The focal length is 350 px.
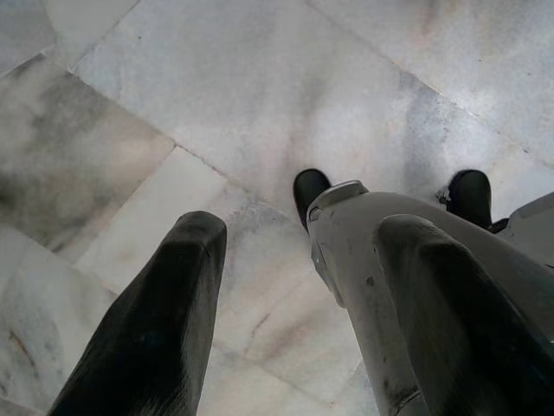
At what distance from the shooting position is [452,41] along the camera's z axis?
1.914 ft

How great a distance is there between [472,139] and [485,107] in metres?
0.06

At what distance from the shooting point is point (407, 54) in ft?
1.92

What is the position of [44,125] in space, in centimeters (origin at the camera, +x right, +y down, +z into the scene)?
(-43.5, -15.1, 63.9)

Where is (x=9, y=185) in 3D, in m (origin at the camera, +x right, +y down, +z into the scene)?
(-0.518, -0.043, 0.663)

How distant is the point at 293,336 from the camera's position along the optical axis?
666 millimetres

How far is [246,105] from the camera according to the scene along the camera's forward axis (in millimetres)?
608

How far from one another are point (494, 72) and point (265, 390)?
2.332 ft

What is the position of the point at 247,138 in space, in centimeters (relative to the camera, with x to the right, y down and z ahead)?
(-6.1, -12.2, 61.7)

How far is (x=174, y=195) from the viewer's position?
25.22 inches

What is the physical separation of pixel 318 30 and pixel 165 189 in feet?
1.25

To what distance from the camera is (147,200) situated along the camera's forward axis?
0.65m

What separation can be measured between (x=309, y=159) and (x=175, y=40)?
30.8 centimetres

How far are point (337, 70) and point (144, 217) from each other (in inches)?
16.96

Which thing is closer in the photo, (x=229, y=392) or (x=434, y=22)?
(x=434, y=22)

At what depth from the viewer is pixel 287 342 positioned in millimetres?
669

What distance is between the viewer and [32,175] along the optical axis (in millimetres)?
656

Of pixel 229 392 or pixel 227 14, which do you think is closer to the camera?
pixel 227 14

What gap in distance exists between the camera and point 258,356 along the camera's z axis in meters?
0.68

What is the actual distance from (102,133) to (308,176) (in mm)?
380
